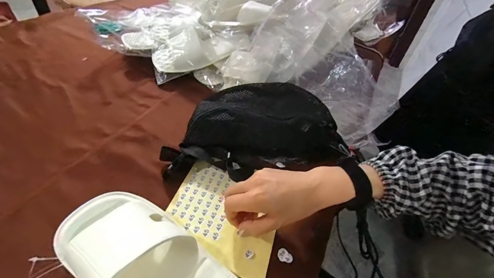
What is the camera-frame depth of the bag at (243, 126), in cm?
46.3
